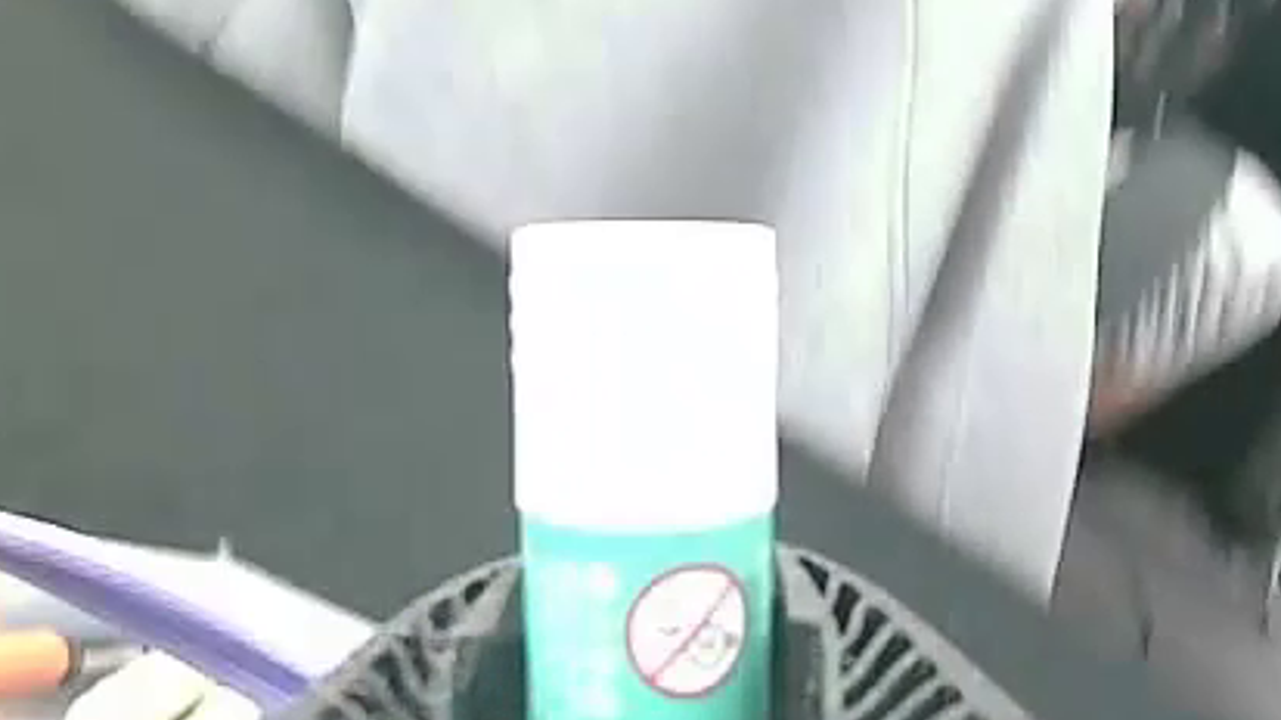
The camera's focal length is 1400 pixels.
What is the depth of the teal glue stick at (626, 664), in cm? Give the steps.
Physical size ≈ 2.1 cm
Endpoints: (528, 664), (767, 664)
Apparent size = 767 - 528 = 239 px
Distance from the camera = focal length × physical size / apparent size = 1400 × 2.1 / 239 = 12.3 cm
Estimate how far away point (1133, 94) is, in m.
1.005
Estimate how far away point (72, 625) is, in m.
0.367
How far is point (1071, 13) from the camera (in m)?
0.463
